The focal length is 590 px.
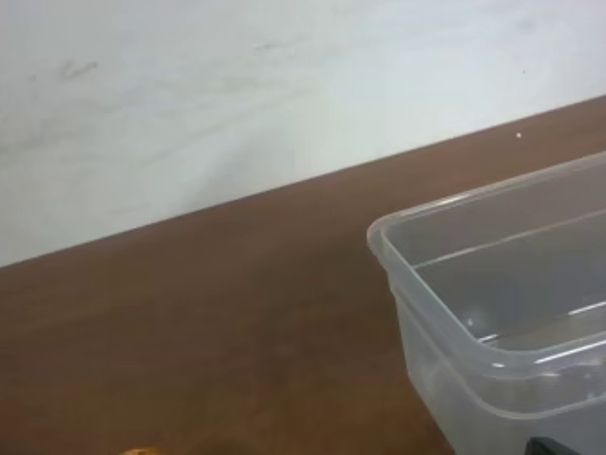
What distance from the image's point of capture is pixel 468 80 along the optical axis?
655 millimetres

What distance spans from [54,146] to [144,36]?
13.8cm

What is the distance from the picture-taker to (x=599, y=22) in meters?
0.669

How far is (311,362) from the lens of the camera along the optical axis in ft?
1.250

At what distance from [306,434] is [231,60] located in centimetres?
38.3

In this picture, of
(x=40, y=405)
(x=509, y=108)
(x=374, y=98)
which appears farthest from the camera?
(x=509, y=108)

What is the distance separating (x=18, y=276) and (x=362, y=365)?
383 mm

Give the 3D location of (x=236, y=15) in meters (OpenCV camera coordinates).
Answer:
(-0.065, -0.201, 0.563)

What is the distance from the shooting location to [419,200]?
555 mm

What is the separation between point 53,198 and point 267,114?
236mm

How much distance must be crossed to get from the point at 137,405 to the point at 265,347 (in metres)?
0.095

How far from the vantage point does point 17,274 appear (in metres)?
0.573

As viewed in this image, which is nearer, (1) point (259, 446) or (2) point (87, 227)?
(1) point (259, 446)

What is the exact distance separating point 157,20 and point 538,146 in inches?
15.38

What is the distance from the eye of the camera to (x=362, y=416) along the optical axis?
0.334 meters

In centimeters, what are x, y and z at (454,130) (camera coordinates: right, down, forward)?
(16.4, -10.6, 67.2)

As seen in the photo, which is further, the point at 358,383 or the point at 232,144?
the point at 232,144

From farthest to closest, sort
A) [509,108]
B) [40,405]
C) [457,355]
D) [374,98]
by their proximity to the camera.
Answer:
1. [509,108]
2. [374,98]
3. [40,405]
4. [457,355]

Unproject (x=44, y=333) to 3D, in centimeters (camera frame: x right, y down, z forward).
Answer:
(-21.7, 8.8, 46.4)

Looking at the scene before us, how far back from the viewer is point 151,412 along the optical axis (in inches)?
14.25

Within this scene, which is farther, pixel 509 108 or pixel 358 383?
pixel 509 108

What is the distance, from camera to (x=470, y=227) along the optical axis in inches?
12.95

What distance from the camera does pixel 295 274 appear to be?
18.91 inches
